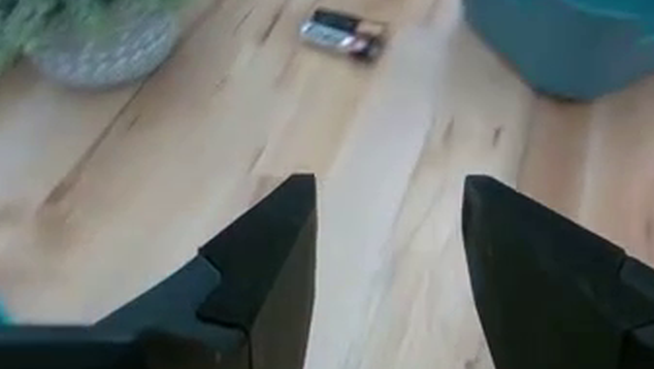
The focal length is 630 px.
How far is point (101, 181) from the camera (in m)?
0.335
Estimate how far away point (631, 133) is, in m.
0.353
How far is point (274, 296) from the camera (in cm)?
6.9
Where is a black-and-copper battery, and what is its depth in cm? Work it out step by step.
Position in the image: (336, 32)
Edge pixels: (304, 23), (383, 45)
Span in the image = √((383 − 304)² + (45 − 23)²) = 82 px
Physical span ≈ 5.3 cm
Depth = focal length × physical span ÷ span in the image = 630 × 5.3 ÷ 82 = 40.7 cm
